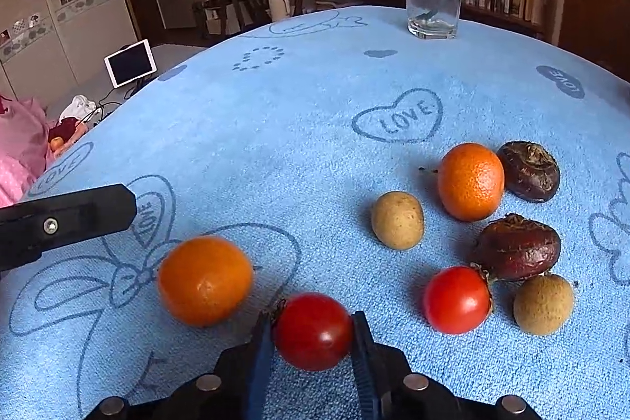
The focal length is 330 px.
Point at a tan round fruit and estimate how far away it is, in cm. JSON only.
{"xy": [396, 212], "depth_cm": 13.8}
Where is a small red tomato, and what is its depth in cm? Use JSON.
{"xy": [313, 329], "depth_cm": 10.6}
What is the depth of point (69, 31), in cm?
206.5
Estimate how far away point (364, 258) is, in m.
0.151
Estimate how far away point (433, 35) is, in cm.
32.9
